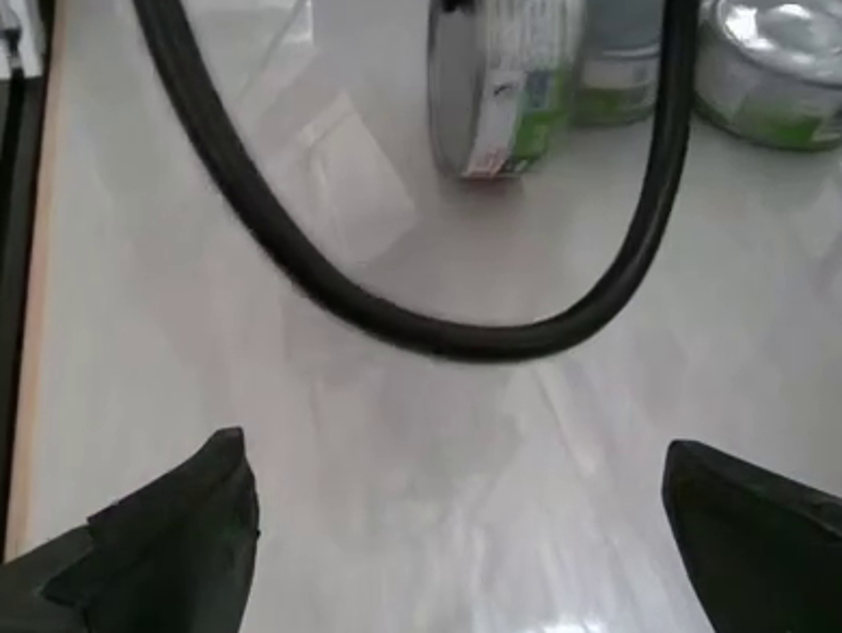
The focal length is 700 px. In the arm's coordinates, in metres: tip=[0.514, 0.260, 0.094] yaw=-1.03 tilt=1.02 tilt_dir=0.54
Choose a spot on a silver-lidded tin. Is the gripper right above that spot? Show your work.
Silver-lidded tin: at (806, 52)
Where the gripper would land: (449, 631)
Offset right in the image ≈ 0.153 m
Offset up in the image ≈ 0.214 m
Image right, in the arm's axes = (cos(yaw), sin(yaw)) = (cos(-1.03), sin(-1.03)) = (0.515, -0.857)
Image up, in the arm's axes = (-sin(yaw), cos(yaw)) = (0.857, 0.515)
Move = offset right × image right + offset up × image up = 0.153 × (0.515, -0.857) + 0.214 × (0.857, 0.515) = (0.262, -0.021) m
Target = tip + move = (0.514, 0.260) + (0.262, -0.021) = (0.776, 0.239) m
Distance to move = √(0.262² + (-0.021)²) = 0.263 m
Lined up (within 0.02 m)? 0.263 ≥ 0.02, so no
